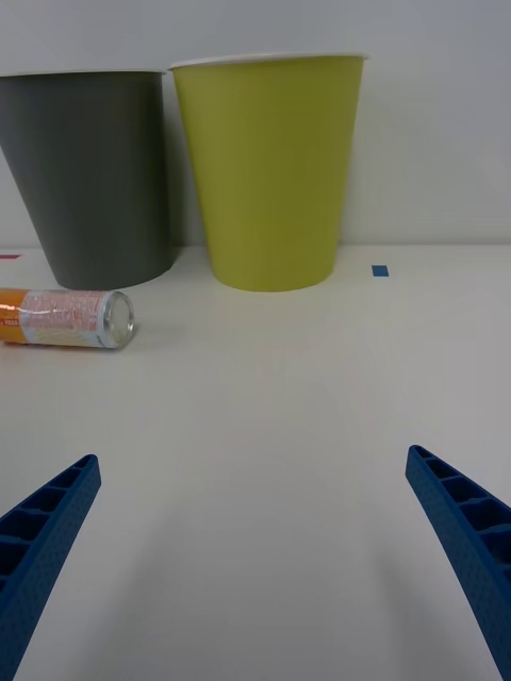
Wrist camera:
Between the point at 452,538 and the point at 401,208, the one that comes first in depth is the point at 452,538.
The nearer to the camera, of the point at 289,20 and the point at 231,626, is the point at 231,626.
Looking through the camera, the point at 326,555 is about 20.8cm away.
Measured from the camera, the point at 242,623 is 18.3cm away.
